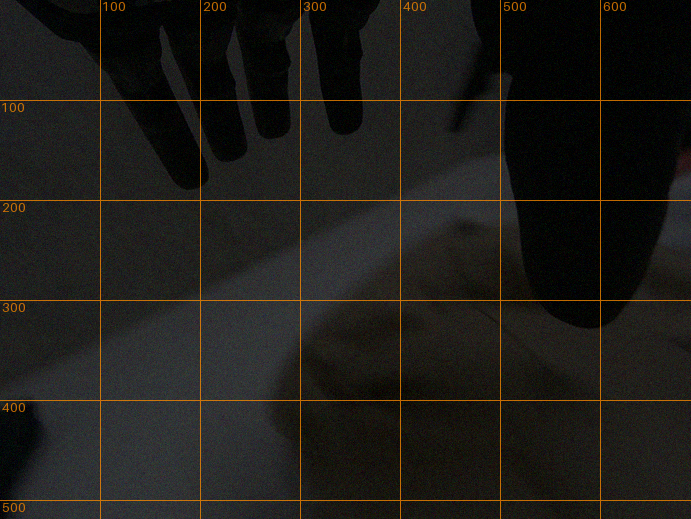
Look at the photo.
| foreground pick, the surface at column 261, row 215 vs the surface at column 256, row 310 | surface at column 256, row 310 |
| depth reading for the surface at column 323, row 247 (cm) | 72 |
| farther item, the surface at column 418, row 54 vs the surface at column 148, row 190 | surface at column 418, row 54 |
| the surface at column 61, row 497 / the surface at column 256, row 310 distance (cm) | 28 |
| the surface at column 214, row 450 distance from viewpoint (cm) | 33 |
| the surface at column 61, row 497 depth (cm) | 33 |
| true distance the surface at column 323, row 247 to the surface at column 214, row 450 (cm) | 43 |
